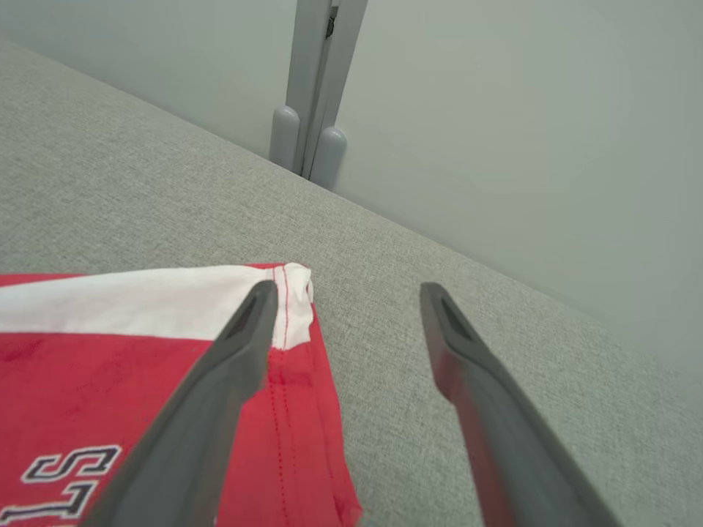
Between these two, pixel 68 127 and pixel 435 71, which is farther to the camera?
pixel 435 71

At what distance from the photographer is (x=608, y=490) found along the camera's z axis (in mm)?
183

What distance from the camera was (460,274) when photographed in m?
0.25

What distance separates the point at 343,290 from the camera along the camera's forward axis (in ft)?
0.67

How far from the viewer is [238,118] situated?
1.802 ft

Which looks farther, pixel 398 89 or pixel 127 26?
pixel 127 26

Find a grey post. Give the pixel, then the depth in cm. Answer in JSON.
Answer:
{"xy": [313, 81], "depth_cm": 47.3}

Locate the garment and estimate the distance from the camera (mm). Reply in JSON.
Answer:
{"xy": [12, 380], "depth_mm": 113}

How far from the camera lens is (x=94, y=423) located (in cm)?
11.5

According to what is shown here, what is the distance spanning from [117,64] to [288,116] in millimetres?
303

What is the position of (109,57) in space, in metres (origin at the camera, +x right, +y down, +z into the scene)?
(-0.381, -0.326, 0.542)

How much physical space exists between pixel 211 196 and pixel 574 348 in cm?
25.0

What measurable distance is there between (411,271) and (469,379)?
15.8 centimetres

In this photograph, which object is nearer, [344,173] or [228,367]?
[228,367]

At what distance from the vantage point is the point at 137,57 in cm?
52.5

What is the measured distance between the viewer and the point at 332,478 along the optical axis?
0.14 m

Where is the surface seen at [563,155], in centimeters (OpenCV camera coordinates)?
(25.1, -12.8, 43.7)

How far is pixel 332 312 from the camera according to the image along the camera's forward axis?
0.19m

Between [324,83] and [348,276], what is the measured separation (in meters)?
0.36
